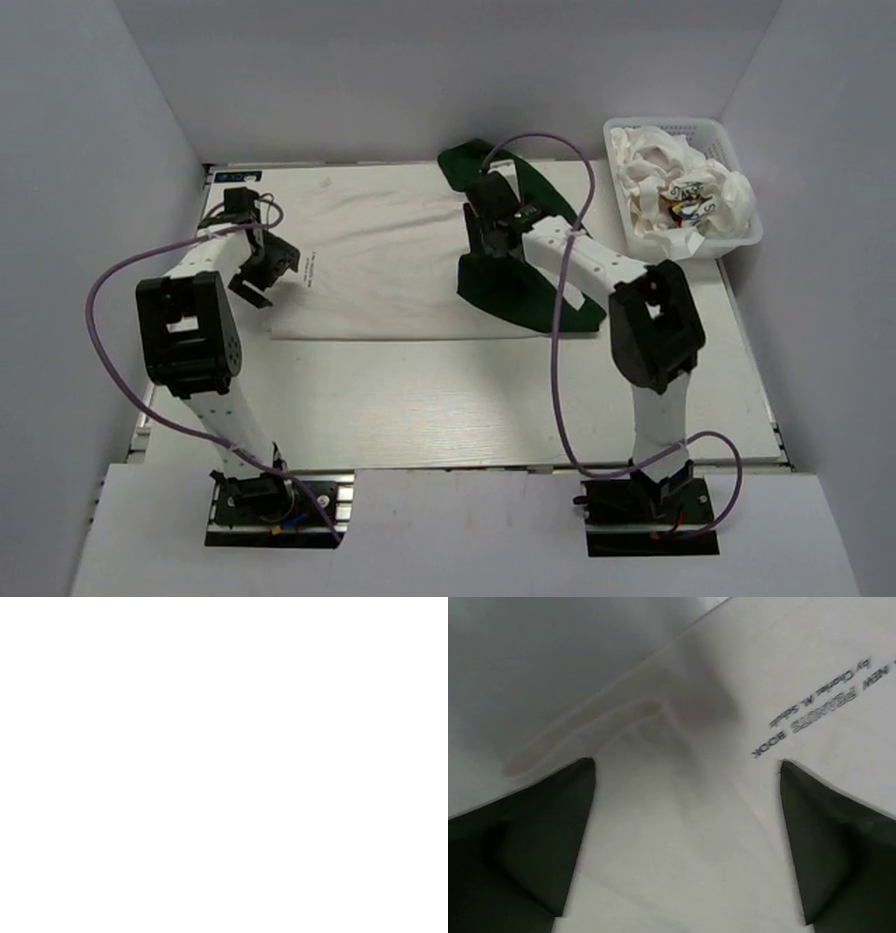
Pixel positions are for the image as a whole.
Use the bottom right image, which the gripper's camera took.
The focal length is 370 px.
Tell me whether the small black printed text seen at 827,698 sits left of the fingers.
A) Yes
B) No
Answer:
B)
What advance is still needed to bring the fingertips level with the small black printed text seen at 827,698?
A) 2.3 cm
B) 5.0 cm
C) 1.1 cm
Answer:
B)
